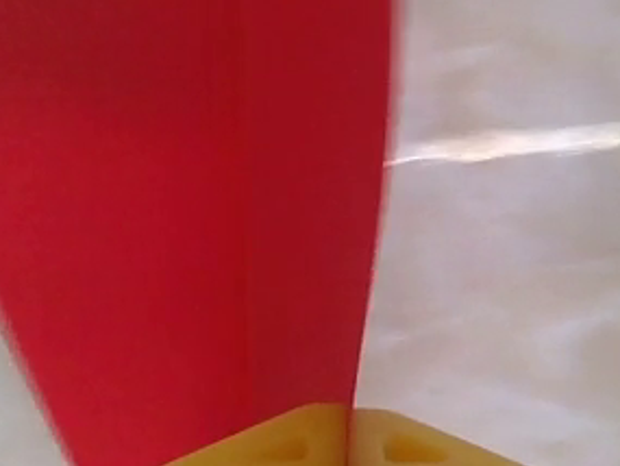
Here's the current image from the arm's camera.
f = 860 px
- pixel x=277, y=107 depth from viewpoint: 18.3 cm
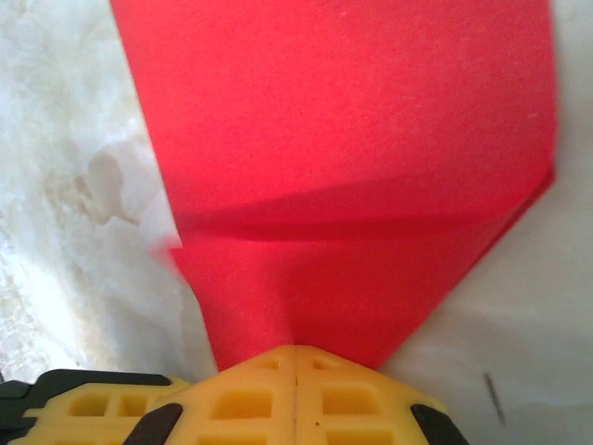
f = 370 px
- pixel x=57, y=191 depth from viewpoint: 16.1 cm
